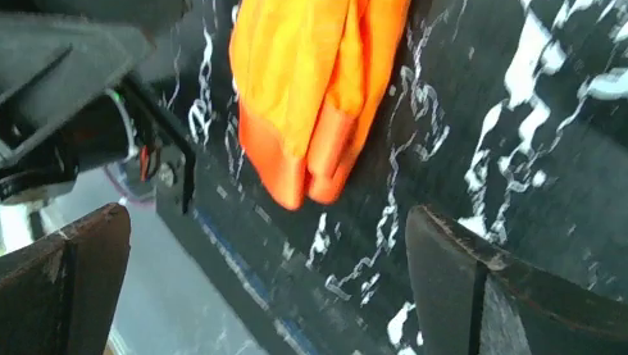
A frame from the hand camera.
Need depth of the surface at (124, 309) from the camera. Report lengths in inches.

22.7

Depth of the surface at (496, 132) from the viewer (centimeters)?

23.2

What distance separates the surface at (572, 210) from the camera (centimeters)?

21.6

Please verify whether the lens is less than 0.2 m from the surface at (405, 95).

No

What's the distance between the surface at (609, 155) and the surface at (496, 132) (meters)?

0.044

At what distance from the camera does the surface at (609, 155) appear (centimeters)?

20.2

